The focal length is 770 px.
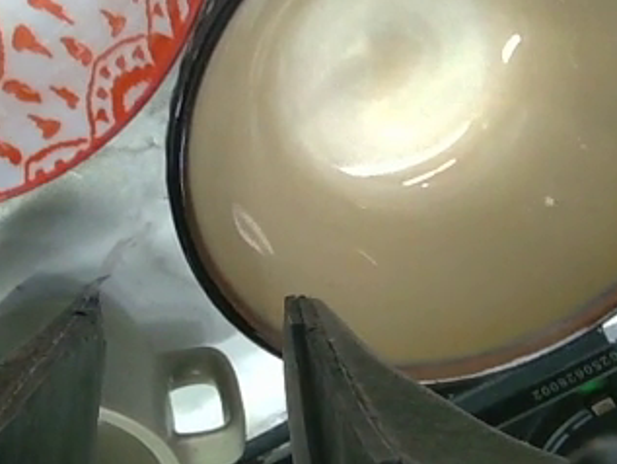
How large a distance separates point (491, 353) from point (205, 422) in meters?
0.11

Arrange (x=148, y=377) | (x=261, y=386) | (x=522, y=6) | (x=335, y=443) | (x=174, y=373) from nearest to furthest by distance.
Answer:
(x=335, y=443) < (x=522, y=6) < (x=148, y=377) < (x=174, y=373) < (x=261, y=386)

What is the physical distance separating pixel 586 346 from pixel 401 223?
10.8 cm

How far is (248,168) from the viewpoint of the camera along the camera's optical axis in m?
0.17

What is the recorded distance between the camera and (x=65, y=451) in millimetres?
110

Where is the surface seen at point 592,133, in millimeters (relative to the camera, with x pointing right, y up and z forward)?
(61, 21, 170)

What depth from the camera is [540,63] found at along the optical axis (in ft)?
0.59

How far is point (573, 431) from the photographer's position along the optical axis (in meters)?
0.26

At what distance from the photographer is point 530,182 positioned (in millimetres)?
181

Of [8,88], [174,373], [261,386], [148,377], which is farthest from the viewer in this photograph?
[261,386]

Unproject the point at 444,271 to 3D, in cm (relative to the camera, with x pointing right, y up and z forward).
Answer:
(3.2, -0.9, 18.5)

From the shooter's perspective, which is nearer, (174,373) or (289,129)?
(289,129)

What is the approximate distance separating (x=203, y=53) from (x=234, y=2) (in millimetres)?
10

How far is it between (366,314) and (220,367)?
5.9 cm

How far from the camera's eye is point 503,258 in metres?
0.18

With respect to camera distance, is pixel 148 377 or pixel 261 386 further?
pixel 261 386

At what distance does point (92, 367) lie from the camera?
0.432ft

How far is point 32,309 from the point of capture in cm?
20.6

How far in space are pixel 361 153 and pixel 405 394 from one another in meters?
0.12

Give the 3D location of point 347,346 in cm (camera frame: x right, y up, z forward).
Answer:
(0.6, -1.7, 11.7)

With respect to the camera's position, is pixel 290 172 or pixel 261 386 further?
pixel 261 386

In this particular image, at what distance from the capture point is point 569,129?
175mm

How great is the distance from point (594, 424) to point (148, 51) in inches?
7.77
